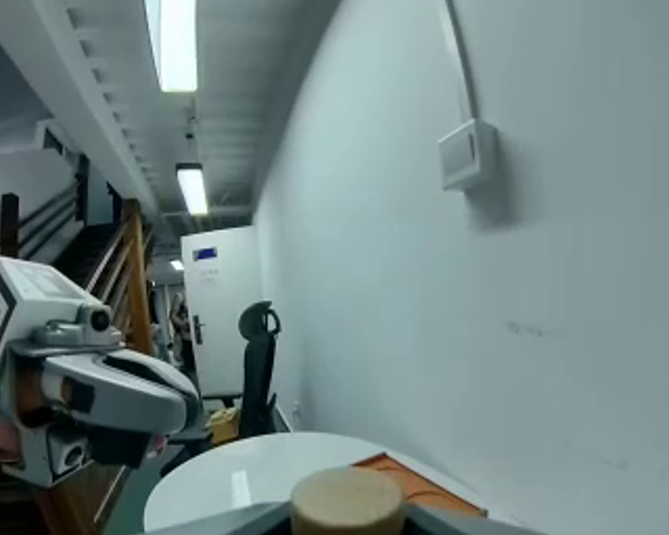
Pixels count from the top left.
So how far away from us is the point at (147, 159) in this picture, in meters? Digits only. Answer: 2.957
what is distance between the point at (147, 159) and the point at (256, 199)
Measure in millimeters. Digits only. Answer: 1172
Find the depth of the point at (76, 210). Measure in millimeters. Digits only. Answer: 4761
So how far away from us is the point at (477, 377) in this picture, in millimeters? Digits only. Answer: 495
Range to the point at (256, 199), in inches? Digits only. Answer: 136.0
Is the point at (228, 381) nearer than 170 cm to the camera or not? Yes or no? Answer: No.
